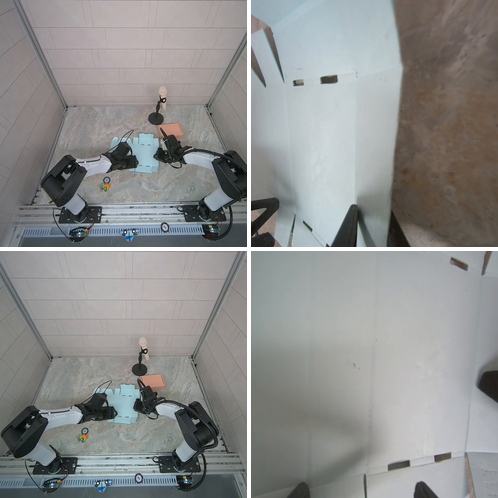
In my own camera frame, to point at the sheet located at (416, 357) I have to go up.
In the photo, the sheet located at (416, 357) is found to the right of the gripper.
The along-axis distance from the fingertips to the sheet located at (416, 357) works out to 2 in.
